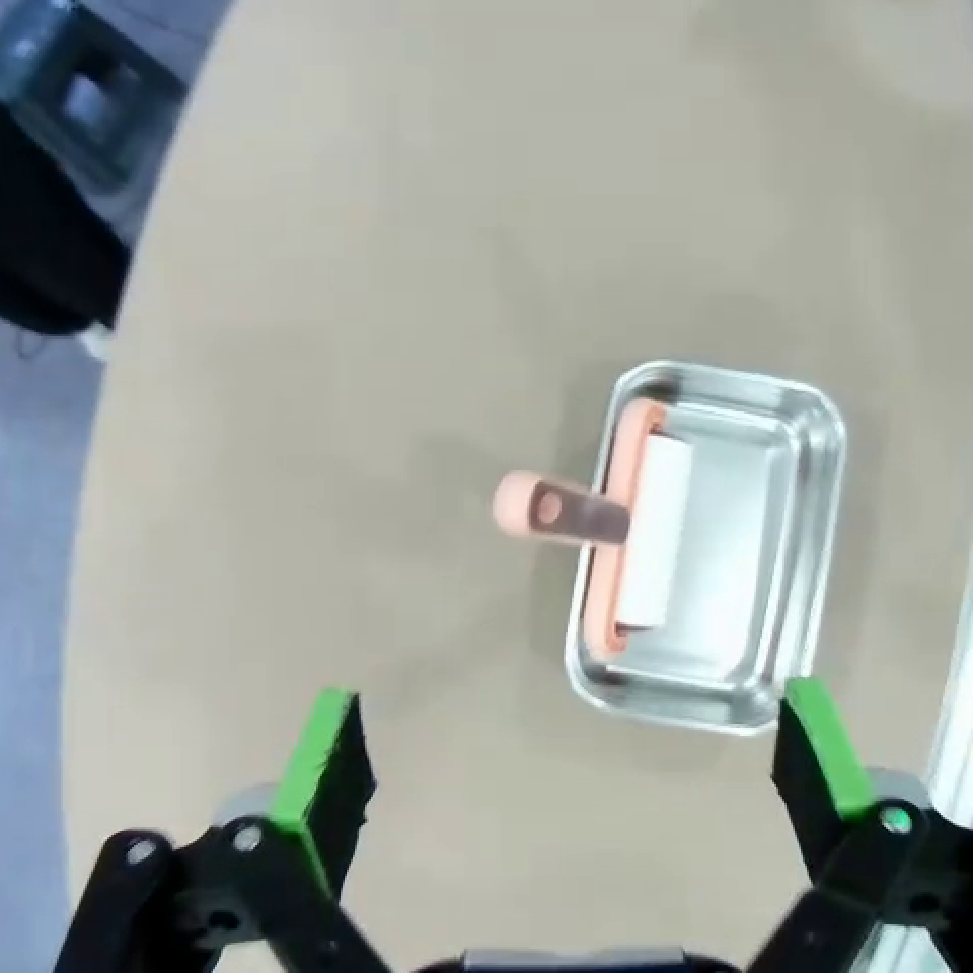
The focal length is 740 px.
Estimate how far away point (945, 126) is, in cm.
43.3
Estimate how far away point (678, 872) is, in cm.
41.5
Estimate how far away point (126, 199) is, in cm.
133.2
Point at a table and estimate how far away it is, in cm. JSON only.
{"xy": [418, 223], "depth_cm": 44.2}
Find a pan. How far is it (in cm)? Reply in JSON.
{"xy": [708, 548], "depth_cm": 42.4}
